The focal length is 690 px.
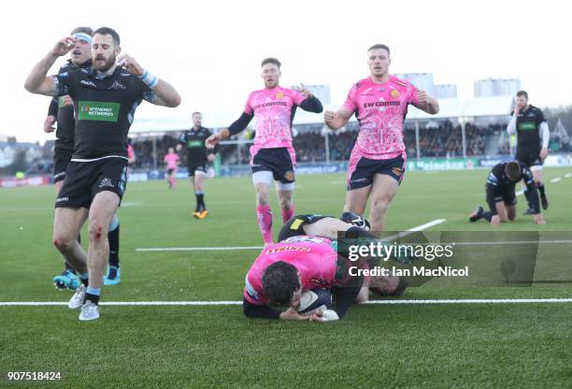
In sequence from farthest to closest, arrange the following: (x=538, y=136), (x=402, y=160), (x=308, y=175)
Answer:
1. (x=308, y=175)
2. (x=538, y=136)
3. (x=402, y=160)

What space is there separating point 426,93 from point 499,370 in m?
4.40

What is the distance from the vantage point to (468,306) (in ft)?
17.9

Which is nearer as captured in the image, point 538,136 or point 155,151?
point 538,136

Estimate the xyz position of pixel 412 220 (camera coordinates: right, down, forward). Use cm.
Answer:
(238, 48, 1303)

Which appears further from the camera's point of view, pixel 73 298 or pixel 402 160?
pixel 402 160

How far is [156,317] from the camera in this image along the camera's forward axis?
18.2ft

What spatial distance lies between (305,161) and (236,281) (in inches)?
1962

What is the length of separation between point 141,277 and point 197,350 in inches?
132

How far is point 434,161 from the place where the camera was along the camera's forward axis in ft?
159

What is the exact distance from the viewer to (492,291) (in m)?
6.01

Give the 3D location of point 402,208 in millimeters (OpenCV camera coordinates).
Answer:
(2638, 328, 15734)

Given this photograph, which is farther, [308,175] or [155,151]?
[155,151]

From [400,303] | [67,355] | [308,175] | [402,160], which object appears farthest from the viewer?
[308,175]

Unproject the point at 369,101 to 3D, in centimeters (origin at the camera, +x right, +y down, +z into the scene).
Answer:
(95, -106, 788)

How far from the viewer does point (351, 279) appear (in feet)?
17.5

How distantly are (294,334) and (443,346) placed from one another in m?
1.03

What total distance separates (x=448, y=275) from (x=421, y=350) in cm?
186

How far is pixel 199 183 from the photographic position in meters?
16.4

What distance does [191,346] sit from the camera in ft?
15.1

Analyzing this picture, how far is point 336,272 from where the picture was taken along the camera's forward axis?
206 inches

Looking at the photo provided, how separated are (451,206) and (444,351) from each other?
40.2ft

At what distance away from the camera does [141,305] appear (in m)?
6.08
